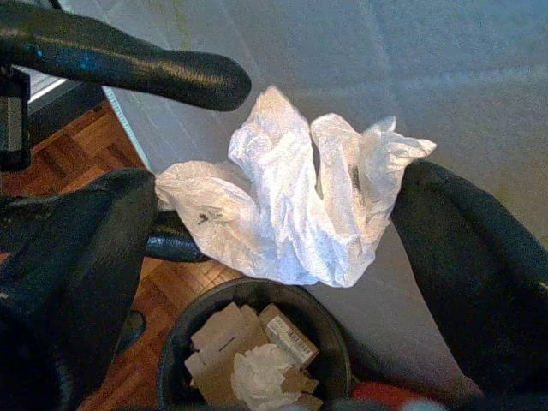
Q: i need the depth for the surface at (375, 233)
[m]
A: Somewhere near 0.098 m.
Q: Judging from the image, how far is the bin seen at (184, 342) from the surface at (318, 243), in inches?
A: About 20.4 in apart.
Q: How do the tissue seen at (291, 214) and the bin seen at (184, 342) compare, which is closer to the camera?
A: The closer one is the tissue.
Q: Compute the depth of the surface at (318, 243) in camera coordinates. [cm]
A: Looks like 9.7 cm.
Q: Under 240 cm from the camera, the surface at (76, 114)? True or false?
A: true
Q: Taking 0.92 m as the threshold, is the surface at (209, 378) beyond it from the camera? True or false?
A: false
